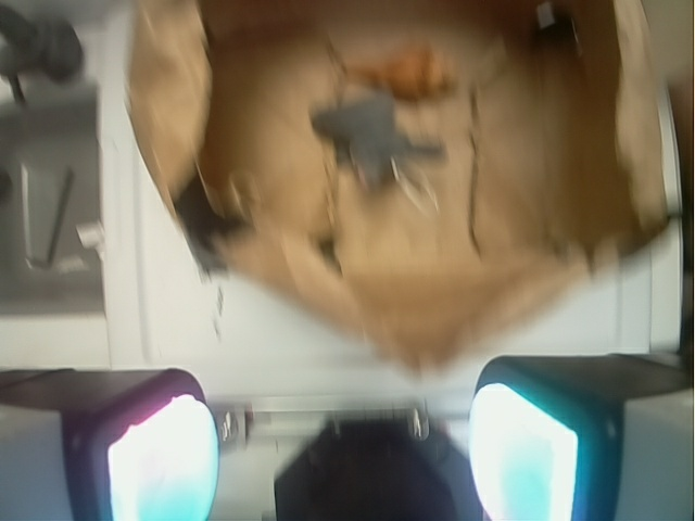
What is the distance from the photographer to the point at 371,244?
0.257 m

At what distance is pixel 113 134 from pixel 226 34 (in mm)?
121

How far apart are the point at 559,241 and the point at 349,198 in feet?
0.490

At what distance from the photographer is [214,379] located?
0.260 m

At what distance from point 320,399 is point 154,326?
0.135 m

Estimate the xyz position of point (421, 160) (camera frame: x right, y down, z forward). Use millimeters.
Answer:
(66, -75, 255)

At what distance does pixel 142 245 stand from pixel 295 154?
135mm

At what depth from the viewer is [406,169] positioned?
256 millimetres

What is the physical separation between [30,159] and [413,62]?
12.40 inches

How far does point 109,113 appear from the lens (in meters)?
0.274

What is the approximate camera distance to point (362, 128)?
0.845 feet

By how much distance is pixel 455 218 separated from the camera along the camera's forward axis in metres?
0.254

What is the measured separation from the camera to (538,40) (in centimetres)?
23.7

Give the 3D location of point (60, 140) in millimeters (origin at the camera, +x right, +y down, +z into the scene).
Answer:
(-222, -102, 277)

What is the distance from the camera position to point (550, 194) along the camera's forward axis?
24.5 cm

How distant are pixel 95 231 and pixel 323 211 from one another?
179 mm

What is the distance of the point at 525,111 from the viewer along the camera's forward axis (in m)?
0.249

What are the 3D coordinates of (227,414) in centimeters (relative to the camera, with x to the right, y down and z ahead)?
(-7.5, 10.9, 25.8)
